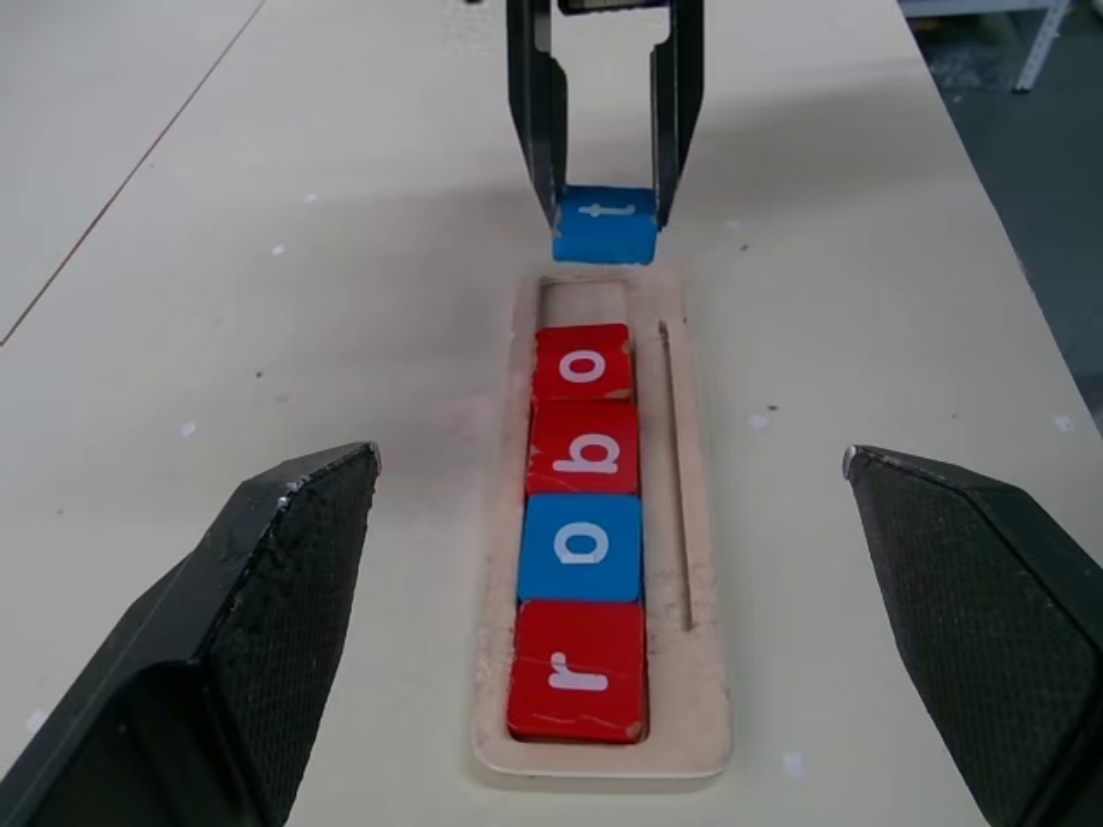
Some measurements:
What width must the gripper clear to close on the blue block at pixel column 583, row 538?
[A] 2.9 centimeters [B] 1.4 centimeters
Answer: [A]
